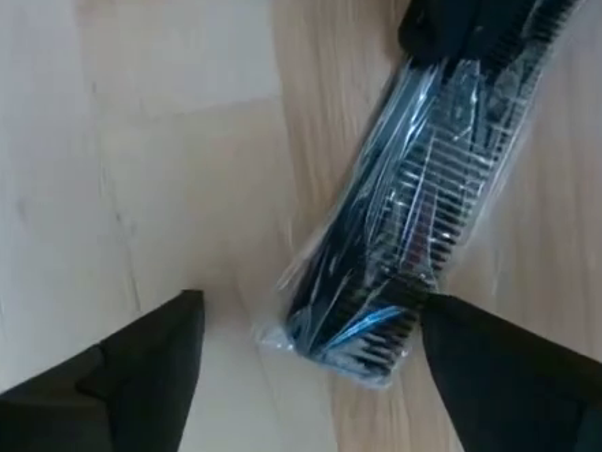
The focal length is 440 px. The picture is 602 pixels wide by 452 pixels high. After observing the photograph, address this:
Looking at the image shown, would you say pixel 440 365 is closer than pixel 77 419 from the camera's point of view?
No

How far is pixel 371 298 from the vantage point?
103 millimetres

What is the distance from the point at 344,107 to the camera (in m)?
0.097

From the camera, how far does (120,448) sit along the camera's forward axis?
6.1cm

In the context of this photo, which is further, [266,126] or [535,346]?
[266,126]

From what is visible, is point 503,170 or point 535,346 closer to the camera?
point 535,346

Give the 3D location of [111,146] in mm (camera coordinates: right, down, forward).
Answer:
(-43, -18, 98)

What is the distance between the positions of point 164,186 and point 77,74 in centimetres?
3.1

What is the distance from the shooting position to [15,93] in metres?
0.096

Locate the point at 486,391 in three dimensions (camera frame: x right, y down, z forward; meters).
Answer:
(0.033, 0.030, 0.081)

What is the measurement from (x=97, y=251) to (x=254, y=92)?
0.052 meters

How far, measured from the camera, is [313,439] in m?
0.109

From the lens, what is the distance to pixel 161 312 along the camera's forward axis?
89 millimetres

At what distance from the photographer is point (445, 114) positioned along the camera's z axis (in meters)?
0.098

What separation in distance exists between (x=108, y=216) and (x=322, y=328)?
56 mm

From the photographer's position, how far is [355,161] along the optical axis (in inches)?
3.91

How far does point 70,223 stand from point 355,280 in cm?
6.8

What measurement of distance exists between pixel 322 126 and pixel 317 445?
0.252ft

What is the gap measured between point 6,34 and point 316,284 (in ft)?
0.291

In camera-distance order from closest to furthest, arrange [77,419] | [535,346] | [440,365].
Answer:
1. [77,419]
2. [535,346]
3. [440,365]

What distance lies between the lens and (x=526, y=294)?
0.104 m

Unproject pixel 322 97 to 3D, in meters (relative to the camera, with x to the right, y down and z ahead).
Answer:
(0.005, -0.028, 0.097)

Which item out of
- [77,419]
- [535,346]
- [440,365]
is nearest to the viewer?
[77,419]
